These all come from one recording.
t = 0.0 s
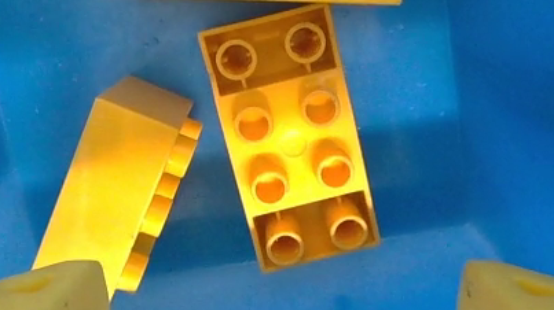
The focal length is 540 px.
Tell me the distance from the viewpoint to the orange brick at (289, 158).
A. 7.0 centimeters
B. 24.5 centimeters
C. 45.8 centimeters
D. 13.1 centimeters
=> D
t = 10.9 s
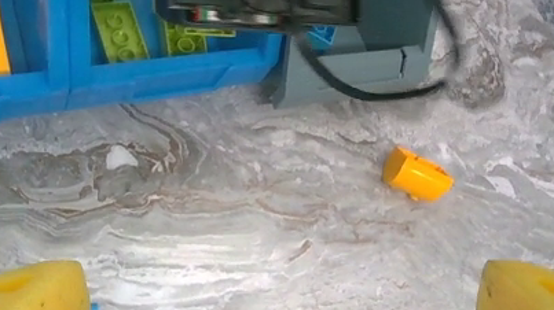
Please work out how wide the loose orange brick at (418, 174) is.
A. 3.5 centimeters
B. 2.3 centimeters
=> A
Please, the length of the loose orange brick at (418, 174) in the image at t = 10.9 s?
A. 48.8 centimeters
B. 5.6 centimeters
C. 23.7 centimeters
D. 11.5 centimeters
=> B
